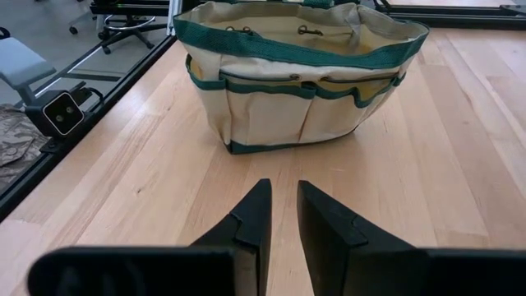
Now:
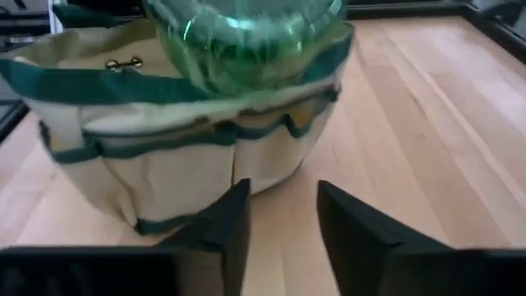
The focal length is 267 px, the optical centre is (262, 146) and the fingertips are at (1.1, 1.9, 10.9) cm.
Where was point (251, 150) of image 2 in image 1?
[322, 107]
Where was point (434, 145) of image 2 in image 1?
[475, 130]
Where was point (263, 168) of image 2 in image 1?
[327, 123]
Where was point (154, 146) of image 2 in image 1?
[260, 89]
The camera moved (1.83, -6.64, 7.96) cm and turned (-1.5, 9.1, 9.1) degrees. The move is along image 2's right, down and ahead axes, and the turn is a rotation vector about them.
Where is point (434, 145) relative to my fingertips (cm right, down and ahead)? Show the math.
Same point in image 1: (475, 130)
Lens distortion: small
Without the rotation = (475, 130) rotated by (1.5, -9.1, -9.1) degrees = (409, 98)
Parallax in y = 98 − 145 = -47 px
Pixels from centre = 98 − 146 = -48 px
Depth = (focal length × move down − pixels from centre × move ahead) / parallax = (267 × (-6.64) − (-48) × 7.96) / (-47) = (-1772.88 − (-382.08)) / (-47) = -1390.8 / (-47) = 29.6 cm
Right of the camera ≈ 19.2 cm
Down from the camera ≈ -0.2 cm
Offset = (right, down, depth) − fingertips = (19.2, -0.2, 29.6) − (1.1, 1.9, 10.9) = (18.1, -2.1, 18.7) cm
Between the fingers? no
